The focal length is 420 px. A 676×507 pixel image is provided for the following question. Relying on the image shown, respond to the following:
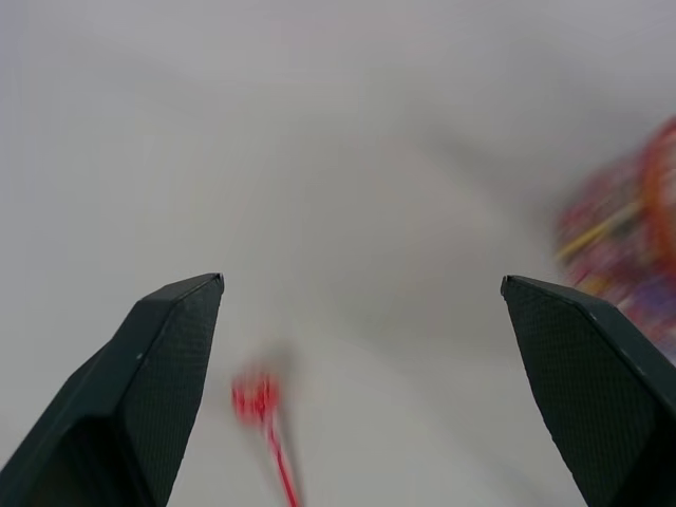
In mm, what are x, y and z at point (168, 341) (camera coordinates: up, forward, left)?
(-15, 70, 28)

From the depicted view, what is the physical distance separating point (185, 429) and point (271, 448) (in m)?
0.144

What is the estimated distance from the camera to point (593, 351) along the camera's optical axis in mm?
69

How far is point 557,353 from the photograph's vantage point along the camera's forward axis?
0.079 meters

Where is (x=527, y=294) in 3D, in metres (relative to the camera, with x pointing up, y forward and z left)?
(-0.009, 0.092, -0.043)

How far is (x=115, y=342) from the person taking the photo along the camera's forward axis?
0.215ft

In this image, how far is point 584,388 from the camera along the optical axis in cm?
7.1

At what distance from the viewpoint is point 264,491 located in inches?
7.89

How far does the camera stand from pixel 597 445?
6.8 centimetres

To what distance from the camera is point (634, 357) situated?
0.063 metres

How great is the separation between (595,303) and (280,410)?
0.170 m

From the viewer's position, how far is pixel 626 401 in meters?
0.062

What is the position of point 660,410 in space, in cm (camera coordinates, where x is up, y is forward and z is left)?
(-2.1, 5.7, -4.5)

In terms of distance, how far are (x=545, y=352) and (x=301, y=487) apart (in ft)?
0.534

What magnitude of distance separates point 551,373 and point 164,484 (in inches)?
2.88

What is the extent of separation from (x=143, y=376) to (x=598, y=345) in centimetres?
7.2

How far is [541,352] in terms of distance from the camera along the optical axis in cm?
8.5
